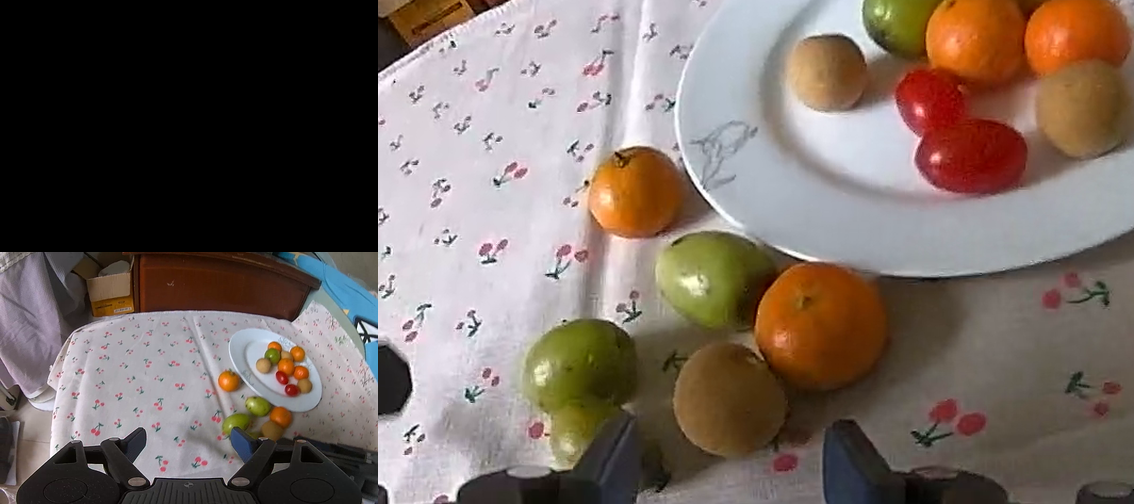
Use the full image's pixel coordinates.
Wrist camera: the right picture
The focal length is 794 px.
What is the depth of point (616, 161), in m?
0.26
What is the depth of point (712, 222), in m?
0.26
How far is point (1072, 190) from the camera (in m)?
0.20
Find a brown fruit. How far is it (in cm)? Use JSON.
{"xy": [730, 399], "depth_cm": 18.7}
